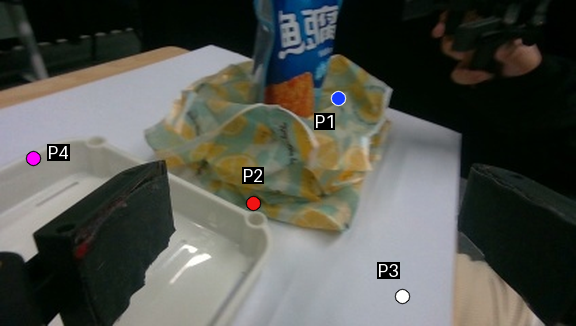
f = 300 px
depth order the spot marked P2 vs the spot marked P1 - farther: the spot marked P1
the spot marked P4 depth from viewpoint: 23.5 cm
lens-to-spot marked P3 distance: 23.3 cm
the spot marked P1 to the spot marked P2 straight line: 16.7 cm
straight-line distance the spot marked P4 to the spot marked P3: 31.5 cm
